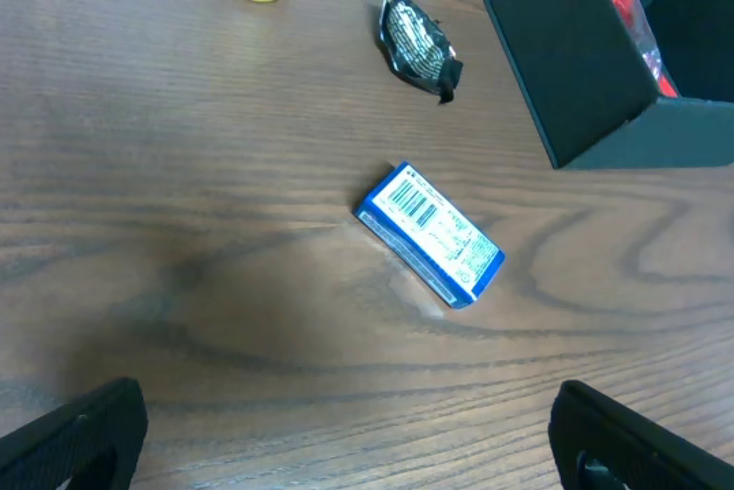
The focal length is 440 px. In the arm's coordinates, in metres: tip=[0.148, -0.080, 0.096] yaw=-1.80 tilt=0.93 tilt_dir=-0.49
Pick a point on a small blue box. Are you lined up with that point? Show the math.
Small blue box: at (405, 212)
Going straight down, the gripper lands at: (256, 424)
Offset right in the picture ≈ 0.062 m
Offset up in the picture ≈ 0.102 m
Picture right, in the arm's axes = (cos(yaw), sin(yaw)) = (cos(-1.80), sin(-1.80)) = (-0.227, -0.974)
Picture up, in the arm's axes = (-sin(yaw), cos(yaw)) = (0.974, -0.227)
Move = offset right · picture right + offset up · picture up = 0.062 · (-0.227, -0.974) + 0.102 · (0.974, -0.227) = (0.085, -0.084) m
Goal = tip + move = (0.148, -0.080) + (0.085, -0.084) = (0.233, -0.164) m
Distance to move = √(0.085² + (-0.084)²) = 0.120 m
Lined up (within 0.02 m)? 0.120 ≥ 0.02, so no
